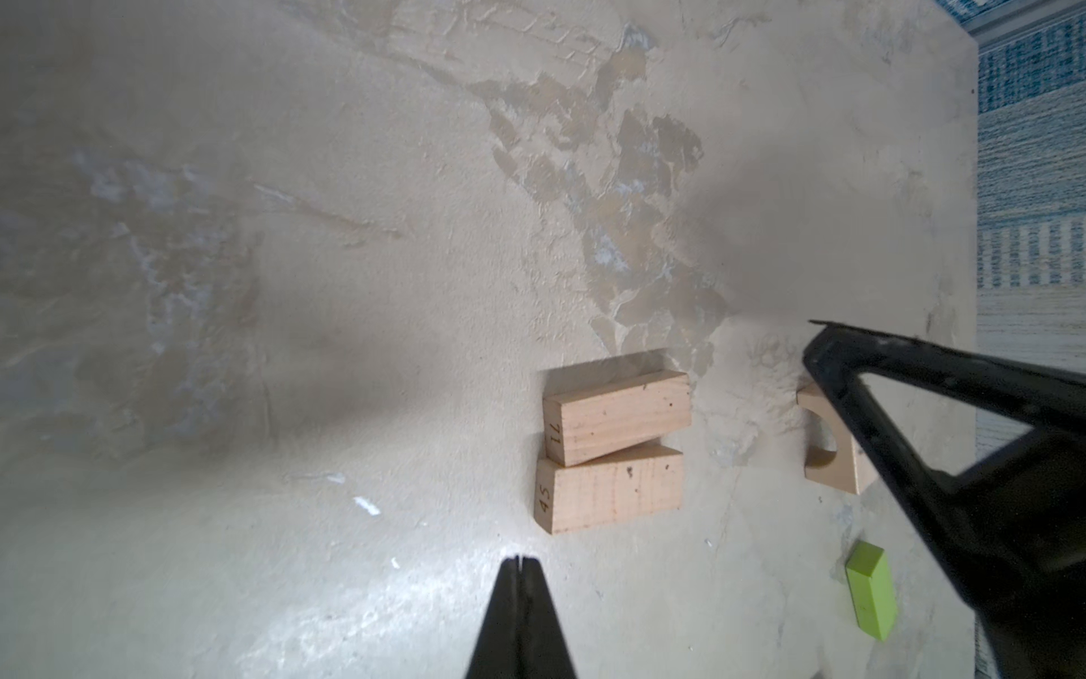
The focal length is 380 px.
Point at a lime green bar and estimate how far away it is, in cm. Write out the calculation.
Location: (869, 564)
Endpoints: (851, 595), (893, 586)
Size in the image = sqrt((893 - 851)^2 + (595 - 586)^2) = 43 px
Physical size ≈ 3.1 cm
Distance = focal length * physical size / size in the image = 380 * 3.1 / 43 = 27.4 cm
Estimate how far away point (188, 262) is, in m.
0.109
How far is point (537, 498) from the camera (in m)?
0.161
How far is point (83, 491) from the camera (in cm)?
10.0
